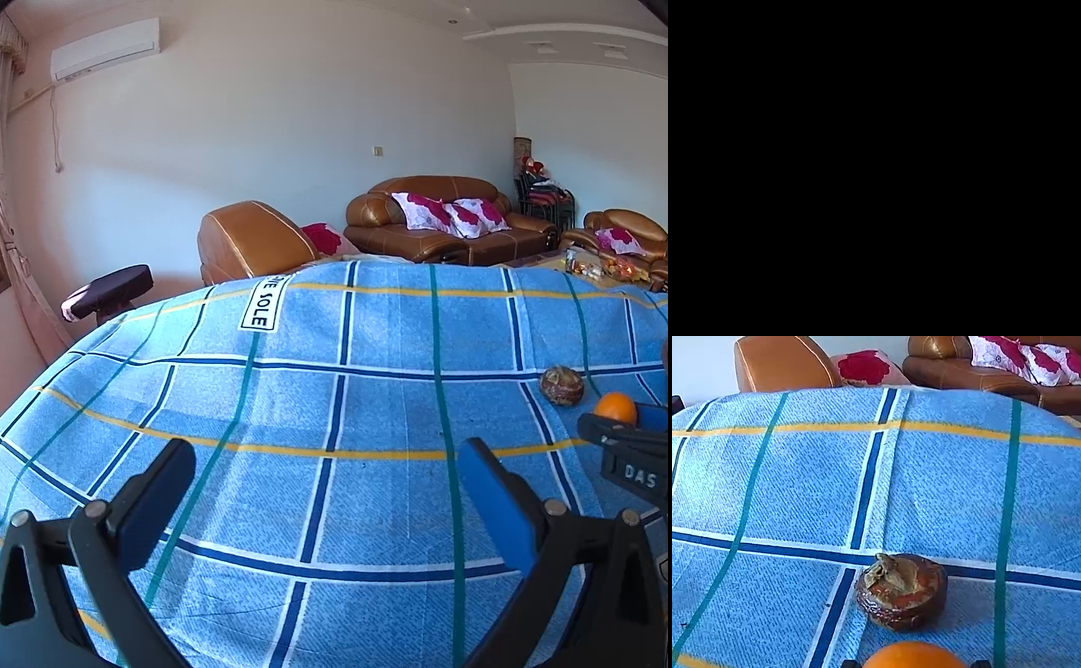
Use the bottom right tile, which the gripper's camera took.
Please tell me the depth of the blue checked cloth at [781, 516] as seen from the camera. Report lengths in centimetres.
19.6 cm
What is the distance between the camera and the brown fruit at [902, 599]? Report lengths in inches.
5.2 in
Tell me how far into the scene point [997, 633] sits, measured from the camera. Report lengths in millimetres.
134 mm
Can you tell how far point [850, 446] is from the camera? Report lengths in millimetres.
201 mm
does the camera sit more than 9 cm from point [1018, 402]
yes
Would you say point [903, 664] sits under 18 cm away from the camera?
yes
